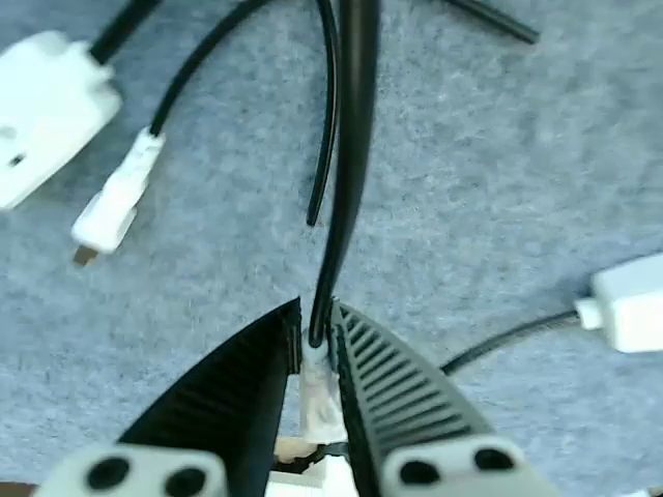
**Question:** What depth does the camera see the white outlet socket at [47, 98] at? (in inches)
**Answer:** 4.9 inches.

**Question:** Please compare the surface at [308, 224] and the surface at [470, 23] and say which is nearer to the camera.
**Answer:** The surface at [470, 23].

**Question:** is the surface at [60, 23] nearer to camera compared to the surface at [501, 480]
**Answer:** No.

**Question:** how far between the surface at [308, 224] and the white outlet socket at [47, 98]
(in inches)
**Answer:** 3.3 inches.

